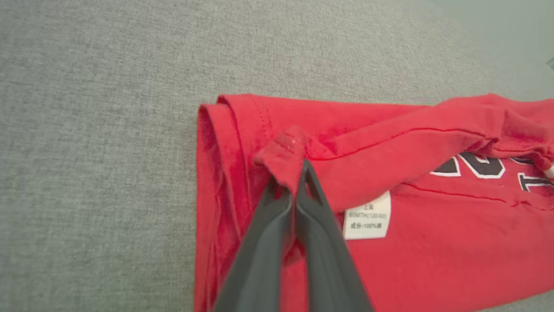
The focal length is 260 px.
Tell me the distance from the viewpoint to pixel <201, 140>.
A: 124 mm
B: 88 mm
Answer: A
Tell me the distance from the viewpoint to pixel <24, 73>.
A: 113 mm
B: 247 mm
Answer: A
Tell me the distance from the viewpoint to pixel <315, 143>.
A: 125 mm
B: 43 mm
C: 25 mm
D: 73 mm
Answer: A
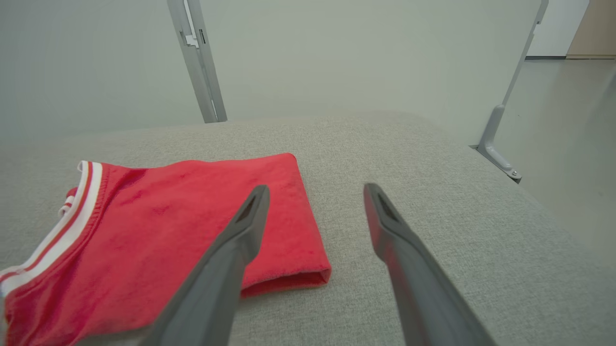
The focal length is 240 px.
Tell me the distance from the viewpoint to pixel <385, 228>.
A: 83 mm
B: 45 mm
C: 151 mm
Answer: A
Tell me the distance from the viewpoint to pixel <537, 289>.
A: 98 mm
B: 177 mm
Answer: B
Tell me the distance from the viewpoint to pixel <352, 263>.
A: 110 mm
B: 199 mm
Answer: B
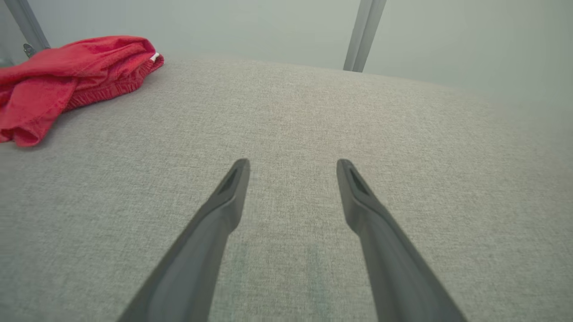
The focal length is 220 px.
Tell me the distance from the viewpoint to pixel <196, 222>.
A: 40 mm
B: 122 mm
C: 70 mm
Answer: C
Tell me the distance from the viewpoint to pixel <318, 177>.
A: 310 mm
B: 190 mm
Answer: B
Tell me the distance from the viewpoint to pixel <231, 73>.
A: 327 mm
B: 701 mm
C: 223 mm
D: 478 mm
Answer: A
